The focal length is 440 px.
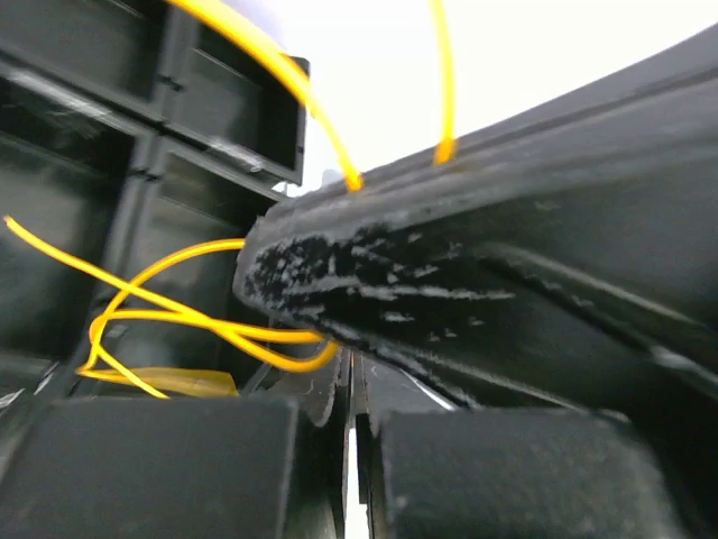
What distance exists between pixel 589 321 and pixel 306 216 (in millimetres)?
37

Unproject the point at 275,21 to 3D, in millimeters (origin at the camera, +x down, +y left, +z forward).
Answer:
(-248, 84, 427)

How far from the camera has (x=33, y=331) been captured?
0.292 m

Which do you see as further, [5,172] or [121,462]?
[5,172]

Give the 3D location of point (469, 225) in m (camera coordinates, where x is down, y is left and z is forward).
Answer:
(-0.005, -0.012, 0.048)

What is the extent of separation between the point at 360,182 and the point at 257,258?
0.018 meters

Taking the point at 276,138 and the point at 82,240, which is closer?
the point at 82,240

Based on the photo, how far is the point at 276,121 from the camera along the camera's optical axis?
0.435 m

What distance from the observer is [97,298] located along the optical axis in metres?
0.258

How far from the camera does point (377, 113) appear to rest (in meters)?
0.555

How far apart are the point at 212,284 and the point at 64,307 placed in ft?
0.378

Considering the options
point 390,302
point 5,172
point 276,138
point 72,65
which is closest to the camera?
point 390,302

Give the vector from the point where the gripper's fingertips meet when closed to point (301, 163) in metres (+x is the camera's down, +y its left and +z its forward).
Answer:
(-0.116, 0.050, 0.234)

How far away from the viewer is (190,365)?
36.4 cm

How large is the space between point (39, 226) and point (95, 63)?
0.485 feet

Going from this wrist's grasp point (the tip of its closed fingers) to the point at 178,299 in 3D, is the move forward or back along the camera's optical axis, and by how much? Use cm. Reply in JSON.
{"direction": "forward", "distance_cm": 21.8}

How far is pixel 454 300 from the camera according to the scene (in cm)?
5.4

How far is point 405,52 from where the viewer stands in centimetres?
45.9

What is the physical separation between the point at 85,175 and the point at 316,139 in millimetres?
255

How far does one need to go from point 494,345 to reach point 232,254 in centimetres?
38.0

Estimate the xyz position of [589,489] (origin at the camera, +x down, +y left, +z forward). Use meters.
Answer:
(0.015, -0.016, 0.030)

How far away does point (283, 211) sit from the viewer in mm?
63

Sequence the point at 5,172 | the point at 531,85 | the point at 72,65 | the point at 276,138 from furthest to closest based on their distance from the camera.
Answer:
the point at 531,85
the point at 276,138
the point at 72,65
the point at 5,172

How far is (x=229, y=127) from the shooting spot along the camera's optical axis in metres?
0.436

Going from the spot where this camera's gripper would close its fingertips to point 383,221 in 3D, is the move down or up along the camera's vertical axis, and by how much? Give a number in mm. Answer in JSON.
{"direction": "up", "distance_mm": 25}

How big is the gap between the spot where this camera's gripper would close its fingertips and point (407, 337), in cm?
9.1
